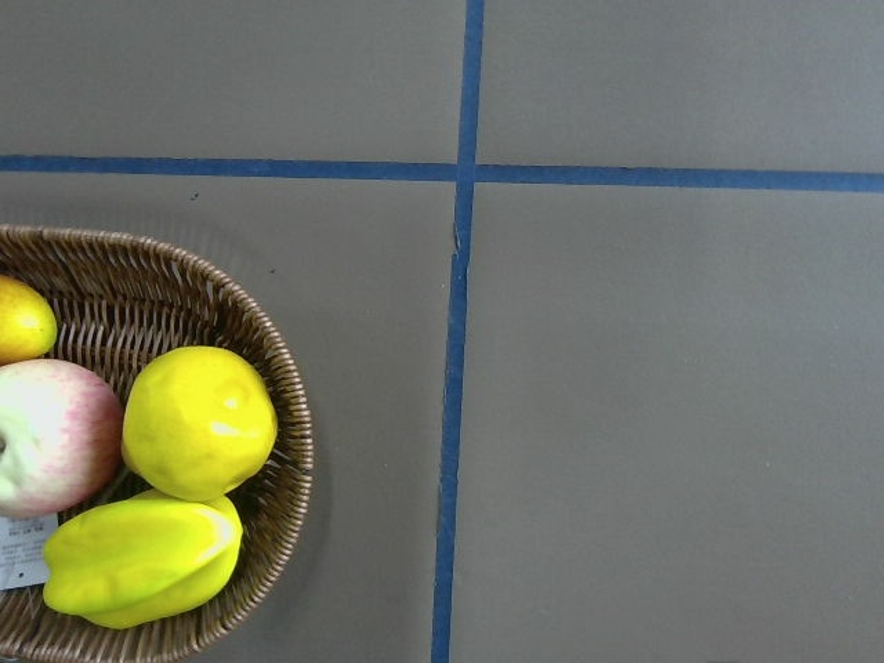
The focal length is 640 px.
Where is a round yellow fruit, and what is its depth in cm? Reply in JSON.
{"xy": [200, 415], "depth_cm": 29.7}
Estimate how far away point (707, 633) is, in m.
0.346
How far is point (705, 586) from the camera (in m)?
0.347
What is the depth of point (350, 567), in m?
0.364
